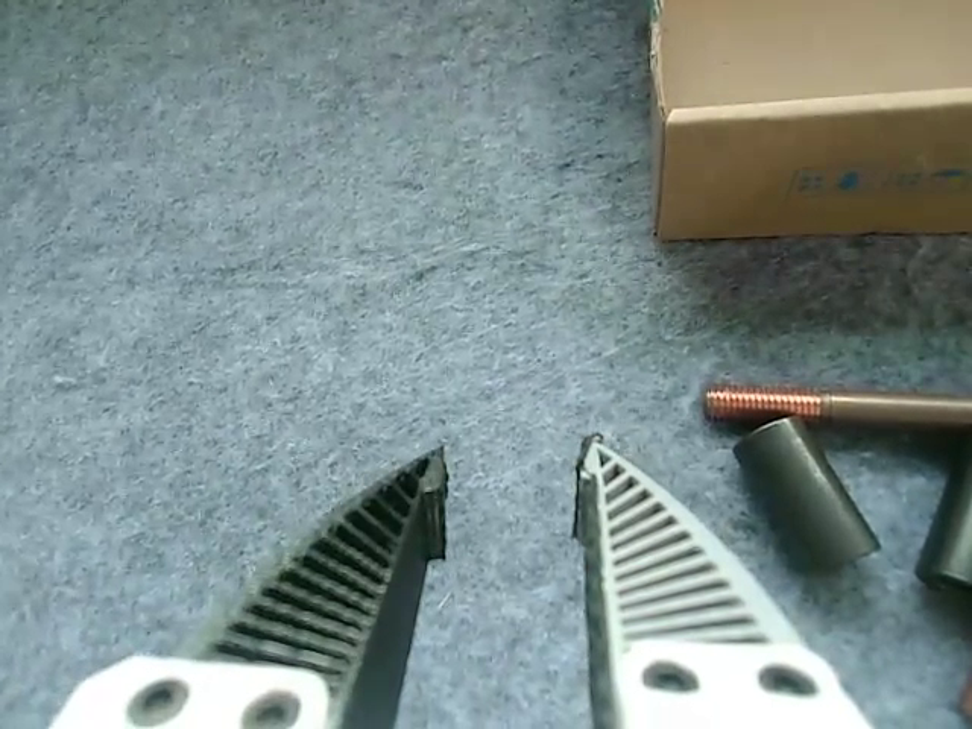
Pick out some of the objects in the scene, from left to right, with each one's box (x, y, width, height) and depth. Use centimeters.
1. cardboard box: [650, 0, 322, 240], 15.1 cm
2. copper threaded rod: [705, 384, 267, 43], 17.5 cm
3. dark grey cylinder: [734, 418, 145, 152], 15.4 cm
4. dark grey cylinder: [916, 440, 56, 149], 14.6 cm

